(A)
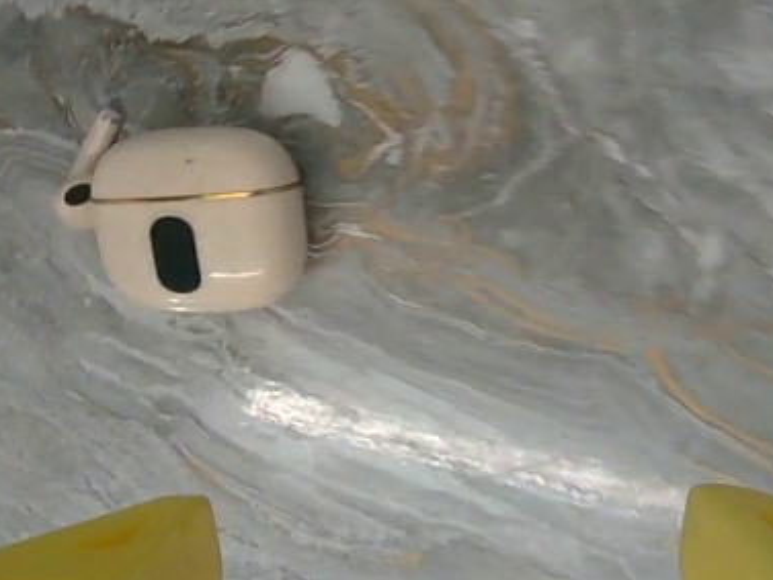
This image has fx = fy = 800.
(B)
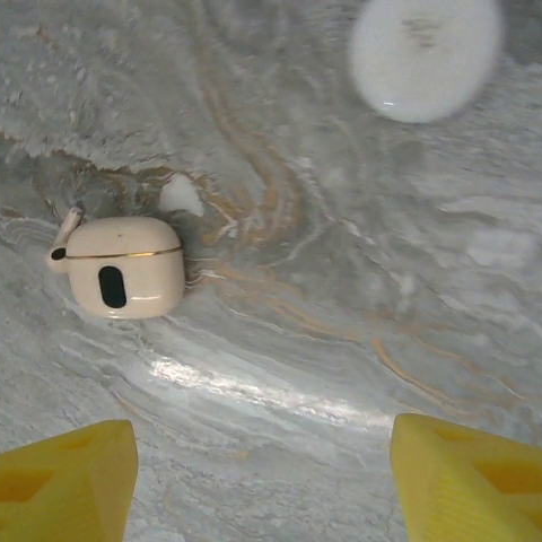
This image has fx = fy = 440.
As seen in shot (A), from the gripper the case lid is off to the left.
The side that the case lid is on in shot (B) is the left.
